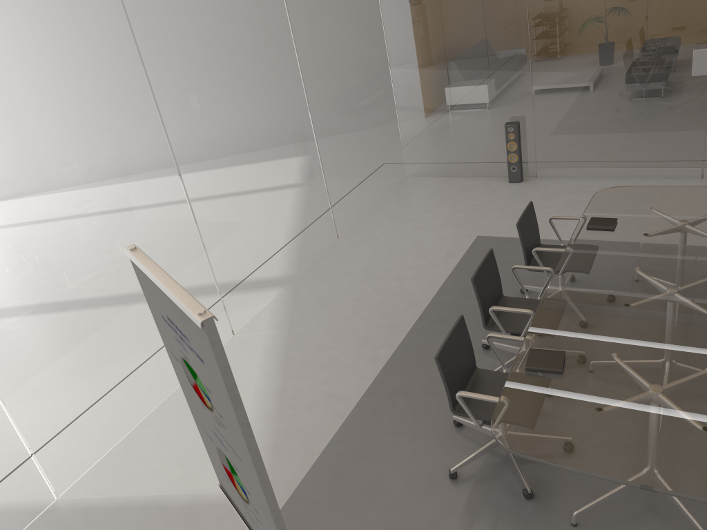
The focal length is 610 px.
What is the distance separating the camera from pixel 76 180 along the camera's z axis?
3951mm

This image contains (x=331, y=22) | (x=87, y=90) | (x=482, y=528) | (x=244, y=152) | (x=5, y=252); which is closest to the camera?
(x=482, y=528)

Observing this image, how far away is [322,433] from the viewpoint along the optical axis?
408 centimetres

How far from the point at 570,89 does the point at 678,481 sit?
5141 millimetres

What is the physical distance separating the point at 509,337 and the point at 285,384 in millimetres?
1853

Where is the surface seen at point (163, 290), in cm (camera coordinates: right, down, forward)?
(-51, 7, 165)

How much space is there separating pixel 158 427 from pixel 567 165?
205 inches

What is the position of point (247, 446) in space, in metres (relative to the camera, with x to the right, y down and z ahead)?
(-0.28, 0.48, 1.62)

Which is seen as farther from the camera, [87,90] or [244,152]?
[244,152]

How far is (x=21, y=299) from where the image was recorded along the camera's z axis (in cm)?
370

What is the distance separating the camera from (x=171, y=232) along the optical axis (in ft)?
15.4

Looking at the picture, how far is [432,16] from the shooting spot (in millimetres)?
6948

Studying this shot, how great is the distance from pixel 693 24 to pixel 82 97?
544 centimetres

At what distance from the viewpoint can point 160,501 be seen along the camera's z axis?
3822 millimetres

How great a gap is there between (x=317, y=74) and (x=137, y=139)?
7.94ft

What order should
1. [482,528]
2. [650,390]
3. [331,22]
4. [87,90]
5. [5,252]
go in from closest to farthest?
[650,390] < [482,528] < [5,252] < [87,90] < [331,22]

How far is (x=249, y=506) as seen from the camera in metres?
2.02

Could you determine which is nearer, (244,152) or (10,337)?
(10,337)

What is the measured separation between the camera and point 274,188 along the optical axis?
5732mm

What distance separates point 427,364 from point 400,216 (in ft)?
9.26

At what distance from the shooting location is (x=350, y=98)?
6.78 meters

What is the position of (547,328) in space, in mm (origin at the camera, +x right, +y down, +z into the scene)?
(1088, 358, 3429)

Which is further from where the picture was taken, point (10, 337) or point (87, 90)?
point (87, 90)
